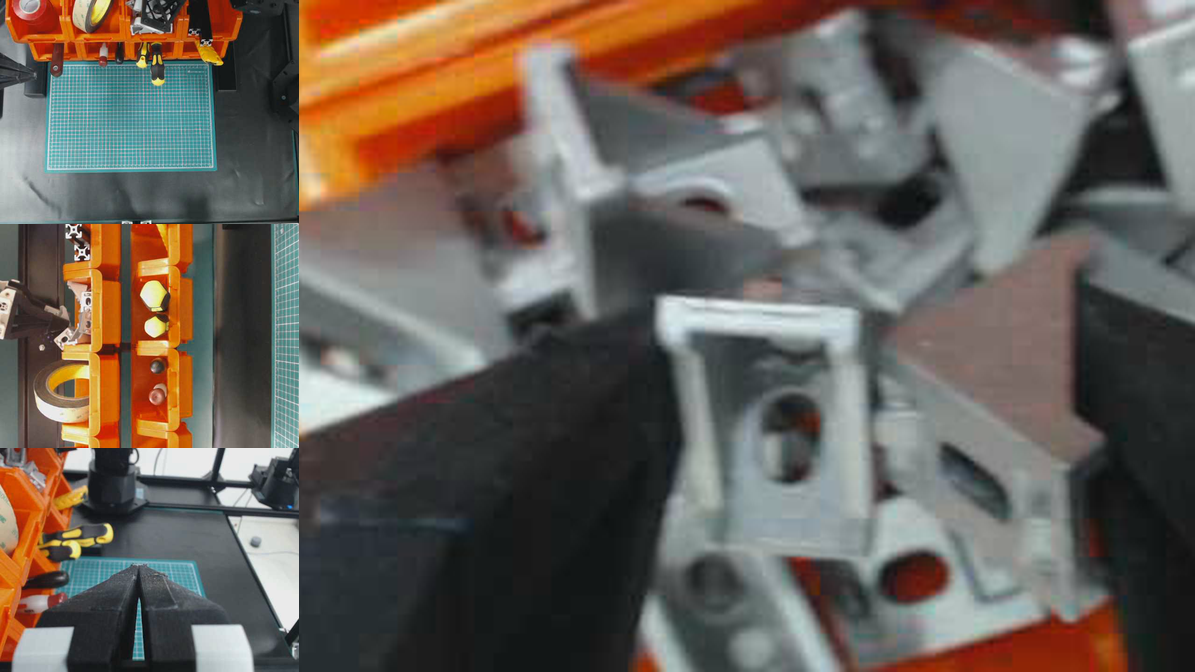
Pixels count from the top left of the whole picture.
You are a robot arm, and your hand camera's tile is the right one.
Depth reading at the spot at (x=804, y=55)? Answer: 181 mm, roughly.
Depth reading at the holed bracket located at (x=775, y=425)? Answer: 140 mm, roughly.
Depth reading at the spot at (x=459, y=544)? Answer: 94 mm, roughly.
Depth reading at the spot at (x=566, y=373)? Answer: 122 mm, roughly.
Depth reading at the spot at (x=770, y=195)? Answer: 181 mm, roughly.
